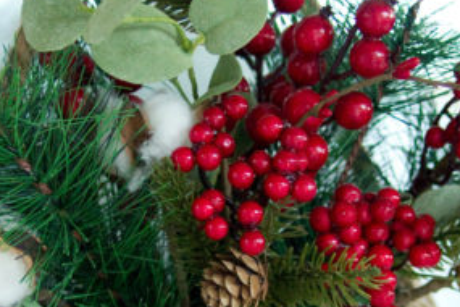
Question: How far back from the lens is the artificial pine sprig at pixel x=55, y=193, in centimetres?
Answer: 75 cm

